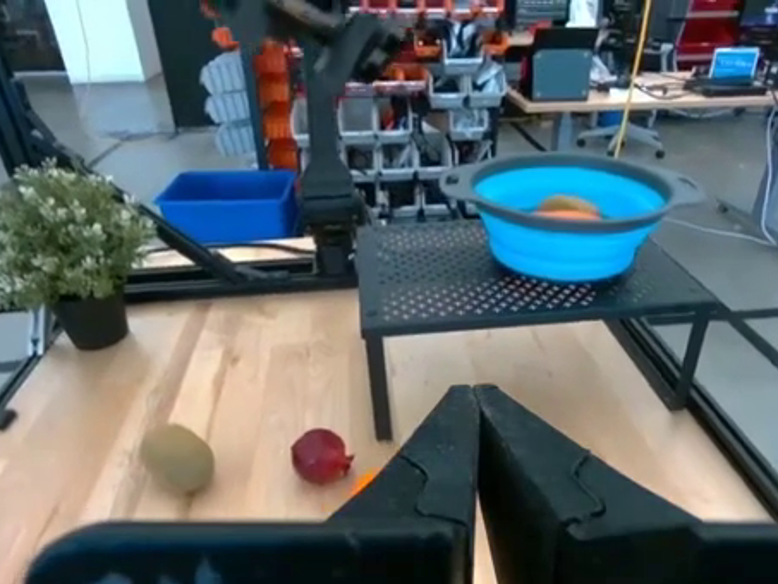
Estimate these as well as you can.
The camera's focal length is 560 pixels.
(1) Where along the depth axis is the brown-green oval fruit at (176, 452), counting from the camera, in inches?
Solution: The range from the camera to the brown-green oval fruit at (176, 452) is 18.7 inches.
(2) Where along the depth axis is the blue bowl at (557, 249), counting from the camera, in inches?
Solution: The range from the camera to the blue bowl at (557, 249) is 19.0 inches.
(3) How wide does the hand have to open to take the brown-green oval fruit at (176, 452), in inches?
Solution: For the brown-green oval fruit at (176, 452), the width is 2.6 inches.
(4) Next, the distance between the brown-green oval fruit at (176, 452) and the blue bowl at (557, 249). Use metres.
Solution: The brown-green oval fruit at (176, 452) and the blue bowl at (557, 249) are 0.373 metres apart.
